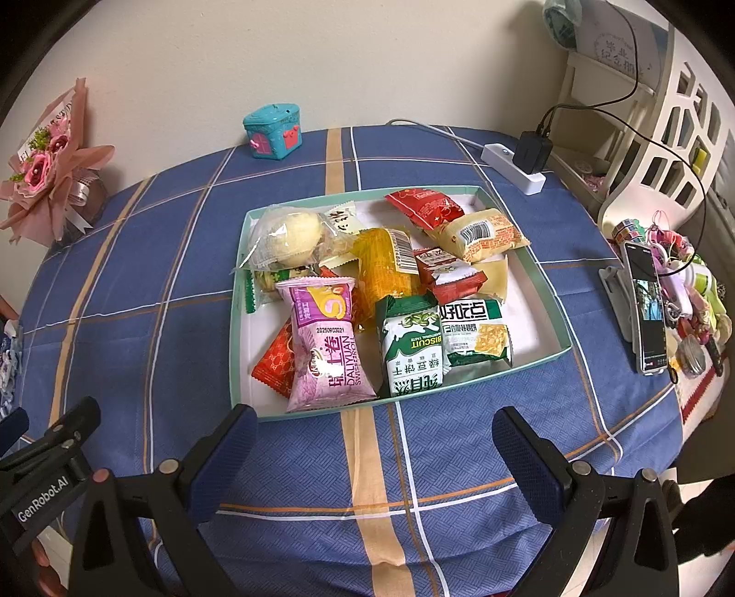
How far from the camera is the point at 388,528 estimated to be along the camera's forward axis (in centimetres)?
16.9

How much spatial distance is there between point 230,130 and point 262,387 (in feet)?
1.703

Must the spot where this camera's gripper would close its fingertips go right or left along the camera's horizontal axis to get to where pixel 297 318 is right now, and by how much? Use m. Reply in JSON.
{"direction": "left", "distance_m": 0.054}

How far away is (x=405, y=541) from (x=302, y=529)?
0.078 meters

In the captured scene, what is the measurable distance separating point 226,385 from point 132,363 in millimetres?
137

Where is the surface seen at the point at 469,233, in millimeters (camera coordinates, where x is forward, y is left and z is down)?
(246, -91, -84)

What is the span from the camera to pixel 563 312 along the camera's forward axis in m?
0.264

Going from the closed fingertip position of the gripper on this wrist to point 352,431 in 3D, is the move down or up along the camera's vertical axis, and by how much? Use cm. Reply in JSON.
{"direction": "down", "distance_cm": 4.7}

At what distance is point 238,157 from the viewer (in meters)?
0.420

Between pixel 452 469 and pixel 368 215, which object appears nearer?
pixel 452 469

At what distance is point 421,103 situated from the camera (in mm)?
436

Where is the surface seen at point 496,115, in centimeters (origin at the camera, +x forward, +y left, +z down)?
(45.7, -27.5, -46.0)

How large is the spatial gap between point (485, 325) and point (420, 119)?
0.491 meters

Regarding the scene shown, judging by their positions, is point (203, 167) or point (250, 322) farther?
point (203, 167)

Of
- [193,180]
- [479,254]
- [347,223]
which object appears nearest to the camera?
[479,254]

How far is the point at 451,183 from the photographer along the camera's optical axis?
1.200 ft

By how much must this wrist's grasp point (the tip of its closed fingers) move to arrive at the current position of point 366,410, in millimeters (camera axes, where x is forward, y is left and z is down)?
(88, 6, 33)

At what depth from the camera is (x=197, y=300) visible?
26.6 centimetres

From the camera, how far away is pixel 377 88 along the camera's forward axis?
0.402m

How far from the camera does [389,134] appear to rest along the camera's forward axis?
445 mm

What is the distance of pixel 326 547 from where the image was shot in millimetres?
160

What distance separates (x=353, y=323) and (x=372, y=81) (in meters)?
0.487

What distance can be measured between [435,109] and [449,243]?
41.3 centimetres

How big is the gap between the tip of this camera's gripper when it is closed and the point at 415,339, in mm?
71

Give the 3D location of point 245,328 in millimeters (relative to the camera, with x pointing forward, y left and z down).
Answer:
(242, 117, 4)

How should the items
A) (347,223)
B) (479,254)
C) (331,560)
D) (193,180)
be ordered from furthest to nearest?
(193,180) > (347,223) > (479,254) > (331,560)

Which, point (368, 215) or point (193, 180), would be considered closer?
point (368, 215)
